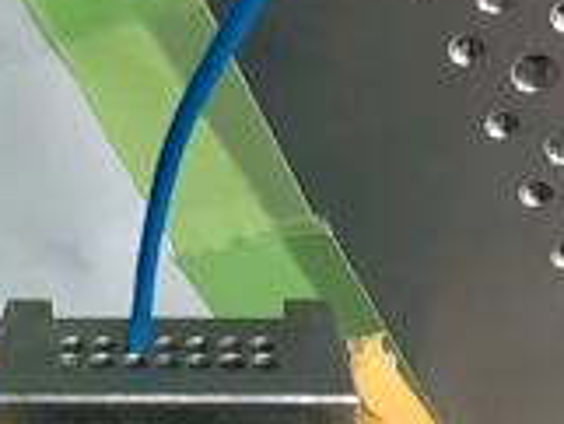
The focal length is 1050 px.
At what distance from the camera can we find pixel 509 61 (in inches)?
8.64

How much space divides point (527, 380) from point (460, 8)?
112mm

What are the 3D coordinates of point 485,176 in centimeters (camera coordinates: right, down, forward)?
(4.4, -0.8, 24.0)

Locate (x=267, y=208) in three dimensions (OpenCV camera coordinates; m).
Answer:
(-0.003, -0.001, 0.258)

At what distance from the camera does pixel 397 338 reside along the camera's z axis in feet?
0.922

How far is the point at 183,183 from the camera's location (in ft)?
0.843

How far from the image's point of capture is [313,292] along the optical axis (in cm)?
27.4

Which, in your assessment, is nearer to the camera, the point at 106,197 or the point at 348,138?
the point at 348,138

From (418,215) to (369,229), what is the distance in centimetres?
1.3

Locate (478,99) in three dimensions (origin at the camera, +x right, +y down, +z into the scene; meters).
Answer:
(0.040, -0.023, 0.227)

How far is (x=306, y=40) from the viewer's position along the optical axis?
224 millimetres

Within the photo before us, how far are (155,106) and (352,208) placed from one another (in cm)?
5.2

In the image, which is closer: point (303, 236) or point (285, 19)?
point (285, 19)

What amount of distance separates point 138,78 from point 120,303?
0.080 m

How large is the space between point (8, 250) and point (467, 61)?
0.139 metres

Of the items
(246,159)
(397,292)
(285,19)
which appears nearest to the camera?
(285,19)

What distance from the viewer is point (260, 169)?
250 mm

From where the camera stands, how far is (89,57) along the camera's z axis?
0.777ft

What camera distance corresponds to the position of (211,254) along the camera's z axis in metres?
0.271

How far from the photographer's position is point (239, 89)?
0.235 m

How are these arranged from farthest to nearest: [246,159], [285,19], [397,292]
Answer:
1. [397,292]
2. [246,159]
3. [285,19]

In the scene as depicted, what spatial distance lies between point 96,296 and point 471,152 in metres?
0.115

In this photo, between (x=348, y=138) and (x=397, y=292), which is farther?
(x=397, y=292)
